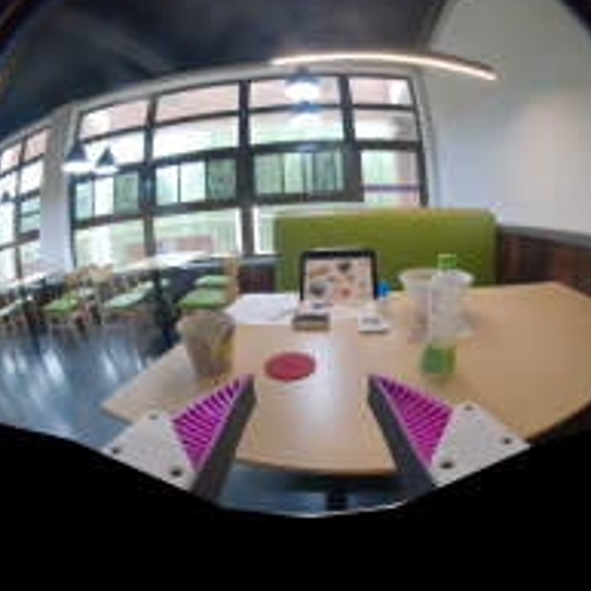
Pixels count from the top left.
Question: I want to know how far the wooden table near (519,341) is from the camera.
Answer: 1.3 ft, roughly.

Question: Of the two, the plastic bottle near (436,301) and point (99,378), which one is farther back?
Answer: Point (99,378), I'd say.

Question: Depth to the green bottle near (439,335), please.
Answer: Maybe 1.2 ft.

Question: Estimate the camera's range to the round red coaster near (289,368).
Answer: I'd say 1.5 ft.

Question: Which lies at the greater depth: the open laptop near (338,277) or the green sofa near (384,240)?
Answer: My answer is the green sofa.

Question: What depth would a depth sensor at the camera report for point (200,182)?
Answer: About 9.7 ft from the camera.

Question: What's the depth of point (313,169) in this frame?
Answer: 9.6 ft, roughly.

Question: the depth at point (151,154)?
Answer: Its depth is about 9.0 ft.

